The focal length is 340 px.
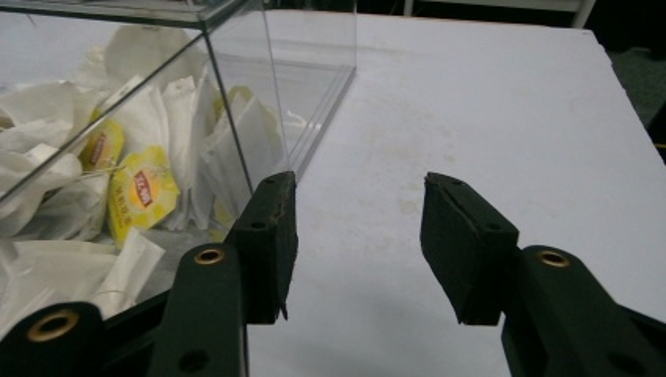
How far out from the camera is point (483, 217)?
2.99 inches

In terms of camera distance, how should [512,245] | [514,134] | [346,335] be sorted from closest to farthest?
[512,245]
[346,335]
[514,134]

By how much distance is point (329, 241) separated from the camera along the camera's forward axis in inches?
6.96

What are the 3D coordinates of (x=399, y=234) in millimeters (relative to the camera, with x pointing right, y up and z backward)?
(35, -24, -178)

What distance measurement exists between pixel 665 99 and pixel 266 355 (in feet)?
6.184

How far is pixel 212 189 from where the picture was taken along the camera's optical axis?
0.455ft

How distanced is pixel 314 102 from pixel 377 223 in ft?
0.404

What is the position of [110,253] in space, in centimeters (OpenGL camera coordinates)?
(-8.0, -2.4, -12.3)

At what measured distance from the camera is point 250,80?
0.136 m

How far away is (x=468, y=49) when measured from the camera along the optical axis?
1.051 feet

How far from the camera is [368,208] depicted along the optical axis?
19.1 cm

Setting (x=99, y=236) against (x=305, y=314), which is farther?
(x=305, y=314)

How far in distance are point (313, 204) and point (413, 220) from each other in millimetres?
56

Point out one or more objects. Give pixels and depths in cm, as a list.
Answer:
- tea bags [142, 192]: 12.4 cm

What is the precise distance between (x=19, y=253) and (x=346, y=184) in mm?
147

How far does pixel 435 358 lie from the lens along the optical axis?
0.448 ft

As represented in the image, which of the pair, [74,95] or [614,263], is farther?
[614,263]

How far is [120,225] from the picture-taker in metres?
0.127
